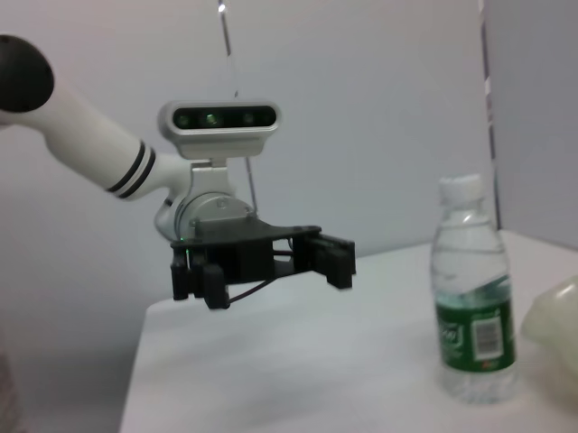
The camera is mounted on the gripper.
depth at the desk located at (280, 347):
60.5cm
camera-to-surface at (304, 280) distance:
82.6cm
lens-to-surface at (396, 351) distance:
55.4cm
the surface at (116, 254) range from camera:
83.7cm
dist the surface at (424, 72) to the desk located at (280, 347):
51.0cm
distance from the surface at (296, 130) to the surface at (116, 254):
33.7cm
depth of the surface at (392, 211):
91.0cm
